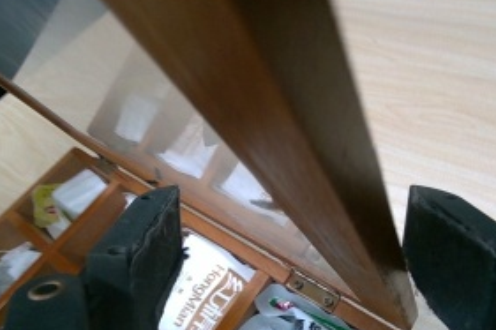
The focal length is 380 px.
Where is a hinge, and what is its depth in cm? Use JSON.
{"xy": [299, 283], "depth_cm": 17.2}
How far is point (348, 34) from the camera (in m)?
0.356
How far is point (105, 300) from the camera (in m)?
0.068
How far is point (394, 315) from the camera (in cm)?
12.4
